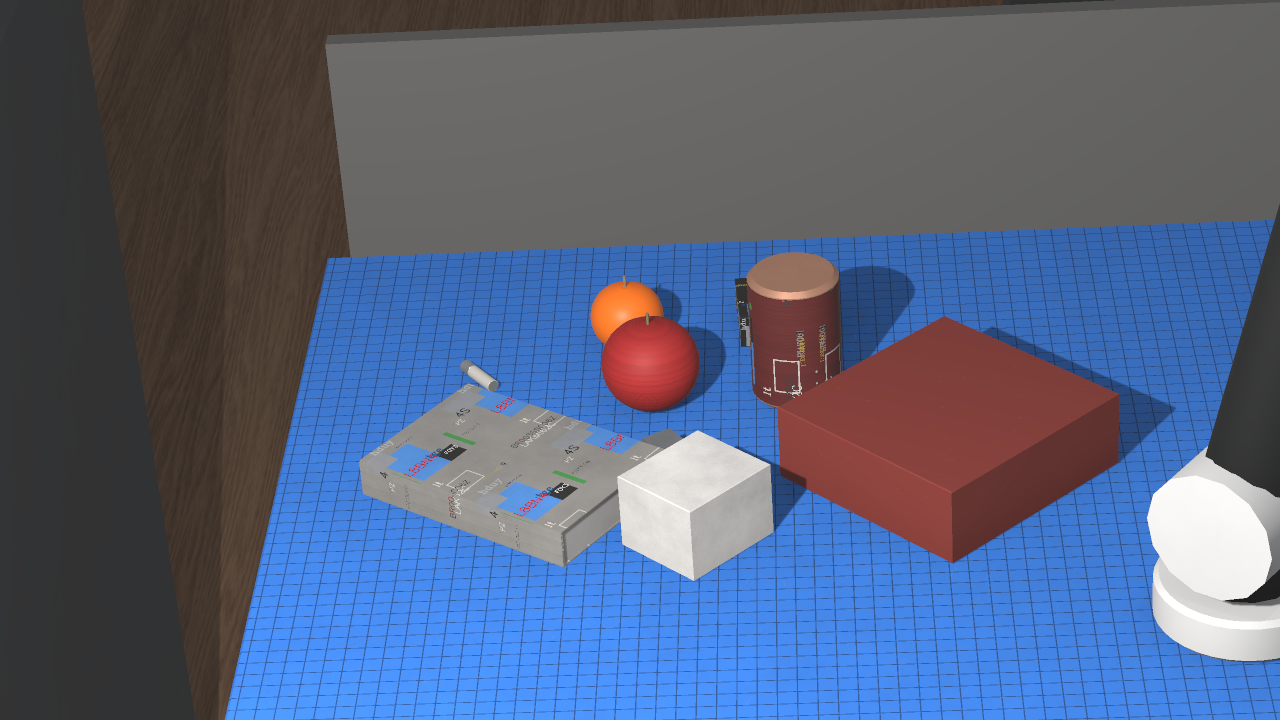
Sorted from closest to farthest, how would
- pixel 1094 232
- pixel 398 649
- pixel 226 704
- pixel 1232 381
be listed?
pixel 1232 381
pixel 398 649
pixel 1094 232
pixel 226 704

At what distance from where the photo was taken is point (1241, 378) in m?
2.318

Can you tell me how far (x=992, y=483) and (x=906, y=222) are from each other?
0.697m

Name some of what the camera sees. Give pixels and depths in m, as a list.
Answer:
- can (793,325): 2.691 m

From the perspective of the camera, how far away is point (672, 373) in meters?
2.709

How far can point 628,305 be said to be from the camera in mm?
2801

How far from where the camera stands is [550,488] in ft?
8.533

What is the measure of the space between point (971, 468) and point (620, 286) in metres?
0.416

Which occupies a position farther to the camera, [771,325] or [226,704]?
[226,704]

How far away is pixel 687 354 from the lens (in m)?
2.718

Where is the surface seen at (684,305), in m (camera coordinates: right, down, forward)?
(0.038, -0.047, 2.897)

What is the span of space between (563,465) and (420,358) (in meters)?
0.265

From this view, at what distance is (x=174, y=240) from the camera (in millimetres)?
4503

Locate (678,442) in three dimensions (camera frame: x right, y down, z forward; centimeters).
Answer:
(2.9, 6.3, 258.8)

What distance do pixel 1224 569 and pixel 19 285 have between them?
3.128 ft

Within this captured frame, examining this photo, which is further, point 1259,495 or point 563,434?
point 563,434

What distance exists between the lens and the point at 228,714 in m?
2.426

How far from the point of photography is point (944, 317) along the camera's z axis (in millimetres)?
2724
